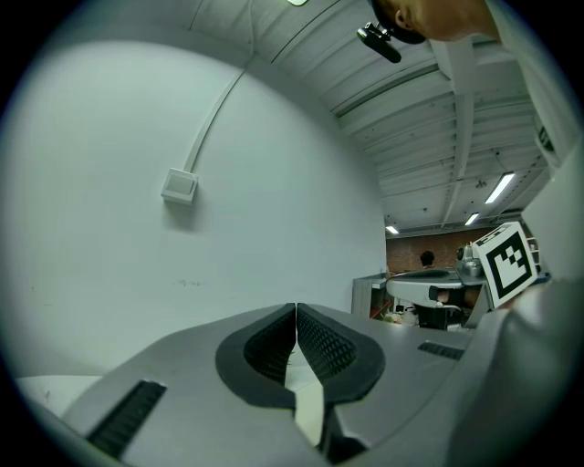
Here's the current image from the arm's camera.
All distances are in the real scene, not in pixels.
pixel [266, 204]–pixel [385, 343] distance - 55.6 centimeters
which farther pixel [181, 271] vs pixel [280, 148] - pixel [280, 148]
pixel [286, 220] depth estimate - 60.5 centimeters
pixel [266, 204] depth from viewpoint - 55.2 centimeters
